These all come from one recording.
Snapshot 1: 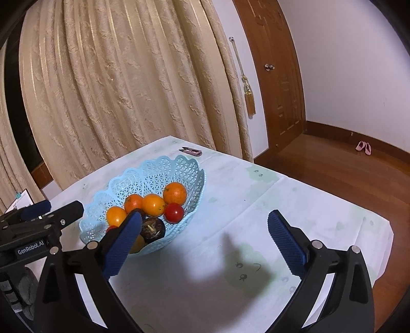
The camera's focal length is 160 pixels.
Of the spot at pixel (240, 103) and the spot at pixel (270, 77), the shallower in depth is the spot at pixel (240, 103).
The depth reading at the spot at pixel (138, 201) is 23.4 centimeters.
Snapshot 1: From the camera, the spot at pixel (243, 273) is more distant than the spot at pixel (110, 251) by 6.8 centimeters.
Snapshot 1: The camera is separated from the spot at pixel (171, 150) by 47.1 centimeters.
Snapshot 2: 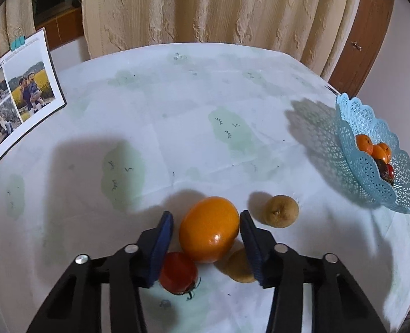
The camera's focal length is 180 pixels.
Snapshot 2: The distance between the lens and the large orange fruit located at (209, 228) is 9.5 centimeters.
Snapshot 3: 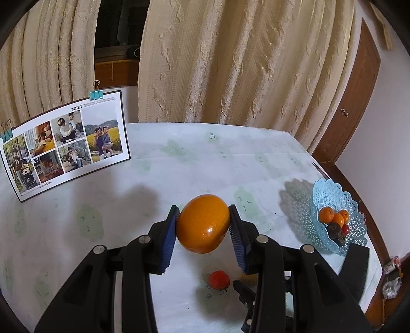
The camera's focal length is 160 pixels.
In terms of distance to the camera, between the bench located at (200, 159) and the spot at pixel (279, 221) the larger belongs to the bench located at (200, 159).
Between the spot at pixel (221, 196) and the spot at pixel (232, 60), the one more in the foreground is the spot at pixel (221, 196).
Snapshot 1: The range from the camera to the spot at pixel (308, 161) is 140.3 centimeters.
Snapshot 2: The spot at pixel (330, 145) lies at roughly 19.8 centimeters from the camera.
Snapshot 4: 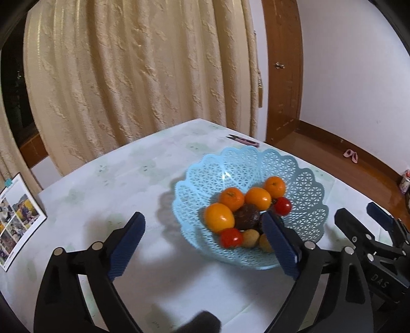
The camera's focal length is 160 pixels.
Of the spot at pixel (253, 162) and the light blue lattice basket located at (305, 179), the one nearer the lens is the light blue lattice basket located at (305, 179).
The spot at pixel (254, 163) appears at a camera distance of 27.9 centimeters.
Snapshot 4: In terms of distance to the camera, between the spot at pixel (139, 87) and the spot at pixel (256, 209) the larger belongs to the spot at pixel (139, 87).
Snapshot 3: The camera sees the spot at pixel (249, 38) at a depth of 47.3 centimeters.
